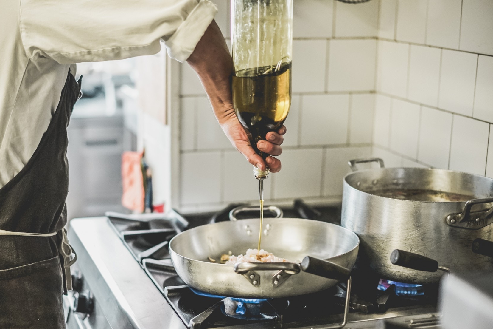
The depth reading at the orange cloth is 2.60 m.
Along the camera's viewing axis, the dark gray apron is 1.60 m out.
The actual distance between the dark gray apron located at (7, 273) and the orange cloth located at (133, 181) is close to 1.02 m.
